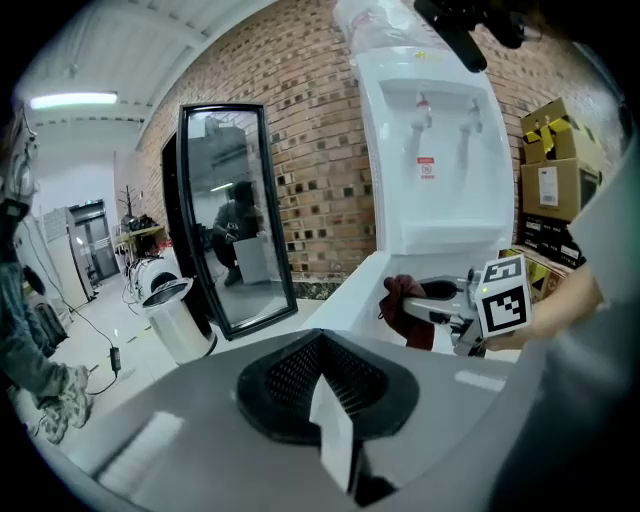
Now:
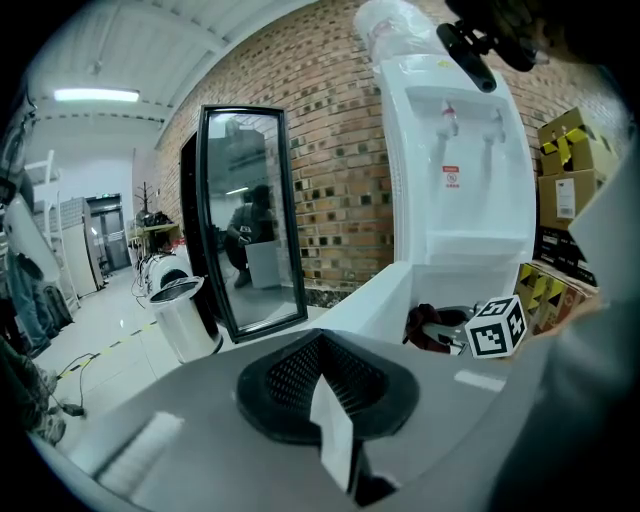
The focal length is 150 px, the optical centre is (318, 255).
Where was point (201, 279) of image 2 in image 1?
[190, 280]
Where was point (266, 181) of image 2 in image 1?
[249, 176]
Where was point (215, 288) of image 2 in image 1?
[205, 288]
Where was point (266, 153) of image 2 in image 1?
[247, 148]
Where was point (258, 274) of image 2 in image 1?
[247, 270]
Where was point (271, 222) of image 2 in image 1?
[256, 218]
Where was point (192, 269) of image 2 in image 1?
[181, 271]
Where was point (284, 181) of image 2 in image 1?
[266, 177]
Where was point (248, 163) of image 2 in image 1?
[230, 159]
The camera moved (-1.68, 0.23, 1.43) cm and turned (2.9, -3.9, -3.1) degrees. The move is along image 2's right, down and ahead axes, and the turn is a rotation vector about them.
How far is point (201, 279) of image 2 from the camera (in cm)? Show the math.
Match in image 1: (190, 280)
Lens distortion: too large to triangulate
Estimated depth ≈ 57.0 cm
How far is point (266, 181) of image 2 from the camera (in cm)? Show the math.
Match in image 1: (249, 176)
Lens distortion: too large to triangulate
Estimated depth ≈ 58.2 cm
